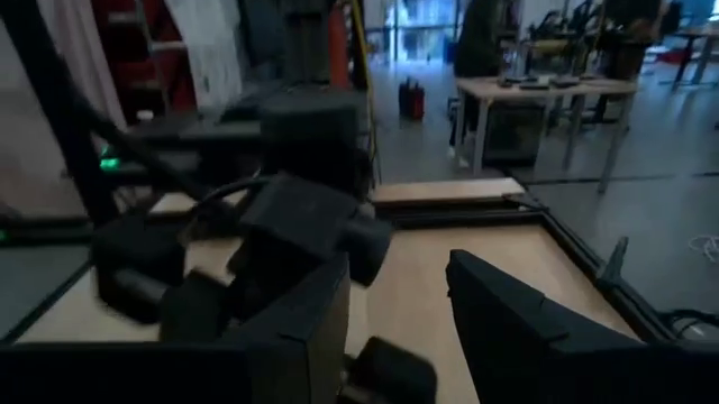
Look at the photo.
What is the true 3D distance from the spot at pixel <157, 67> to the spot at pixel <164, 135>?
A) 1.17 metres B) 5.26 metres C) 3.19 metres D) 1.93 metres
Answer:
A)
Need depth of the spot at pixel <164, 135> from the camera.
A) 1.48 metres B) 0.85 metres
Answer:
B)
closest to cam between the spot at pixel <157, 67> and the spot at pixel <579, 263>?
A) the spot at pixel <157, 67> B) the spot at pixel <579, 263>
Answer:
B)
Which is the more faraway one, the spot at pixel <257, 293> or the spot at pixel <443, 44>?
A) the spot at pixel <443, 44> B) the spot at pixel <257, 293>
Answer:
A)
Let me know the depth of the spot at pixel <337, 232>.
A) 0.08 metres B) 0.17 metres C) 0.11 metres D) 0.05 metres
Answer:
B)
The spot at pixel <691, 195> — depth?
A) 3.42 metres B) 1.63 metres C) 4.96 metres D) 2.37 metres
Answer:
D)
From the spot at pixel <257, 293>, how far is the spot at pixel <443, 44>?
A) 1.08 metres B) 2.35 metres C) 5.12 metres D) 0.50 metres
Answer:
C)
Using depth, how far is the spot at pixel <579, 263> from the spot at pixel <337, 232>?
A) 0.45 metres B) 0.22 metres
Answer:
A)
